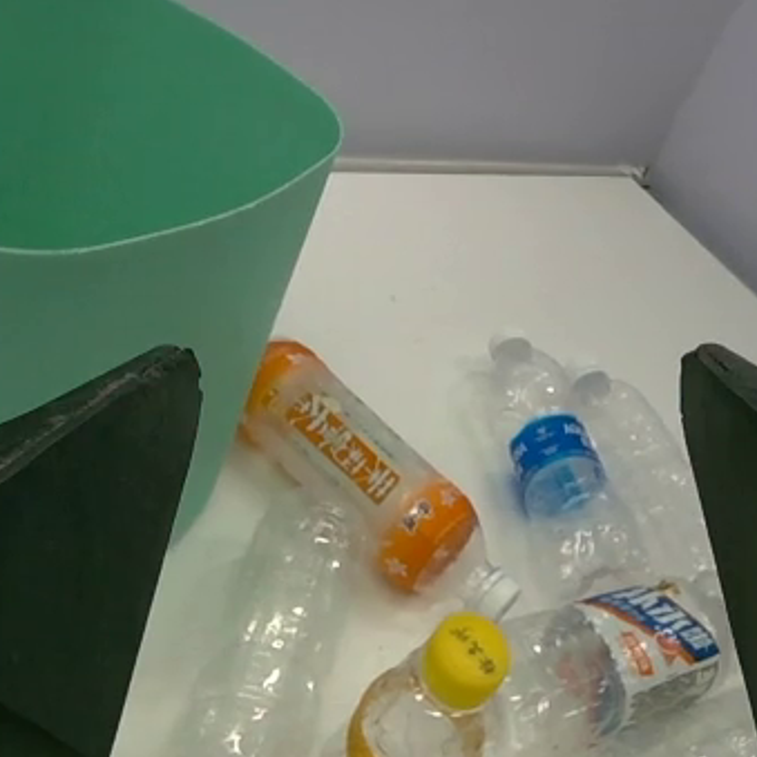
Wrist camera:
Depth-wise, along the approach, the mint-green bin at (27, 177) lies in front of the fingers by 25.4 centimetres.
Measured left/right from the fingertips, the mint-green bin at (27, 177) sits 23.8 centimetres to the left.
The left/right displacement of the labelled bottle at (251, 713) relative to the tool tip is 9.3 centimetres to the left.
